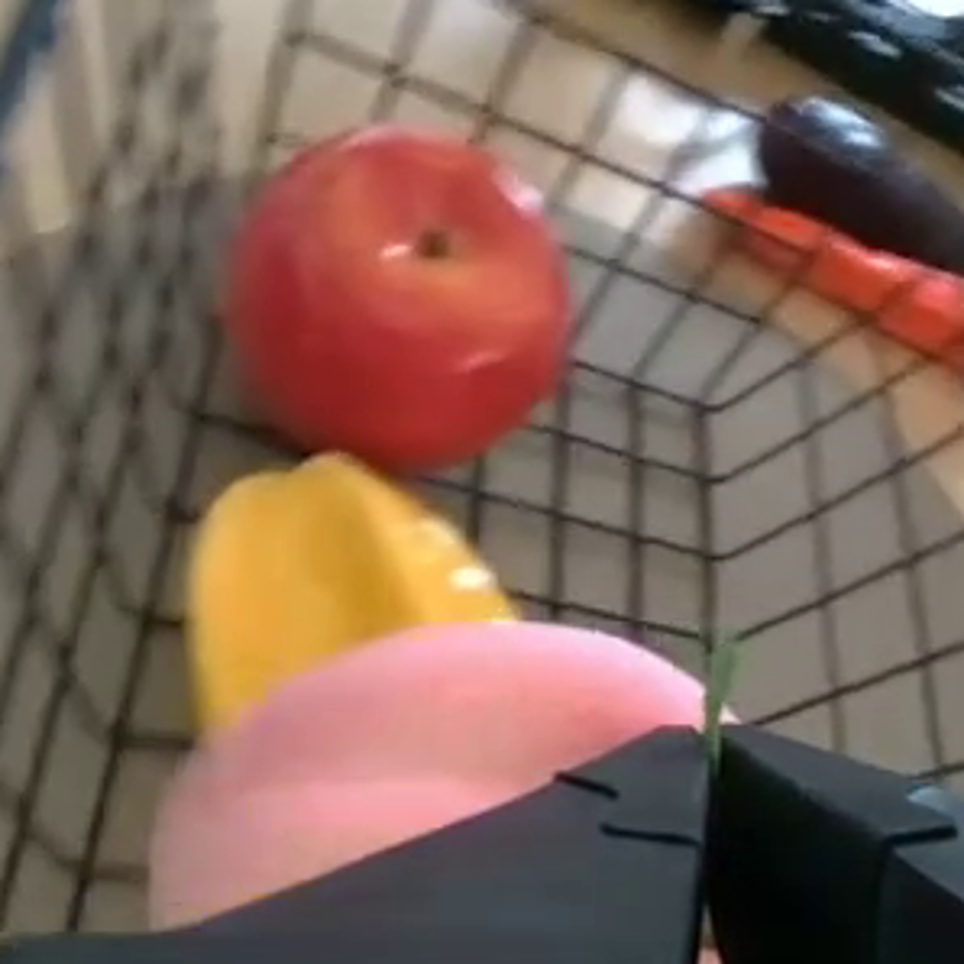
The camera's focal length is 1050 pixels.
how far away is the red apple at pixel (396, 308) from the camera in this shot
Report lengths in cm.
approx. 22.4 centimetres
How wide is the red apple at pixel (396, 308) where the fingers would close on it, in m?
approx. 0.077 metres
